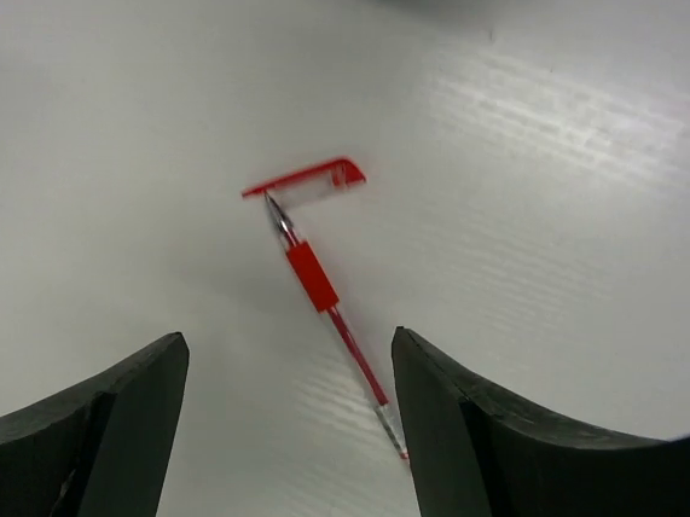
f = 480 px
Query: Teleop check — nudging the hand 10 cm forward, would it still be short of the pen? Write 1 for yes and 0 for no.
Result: 0
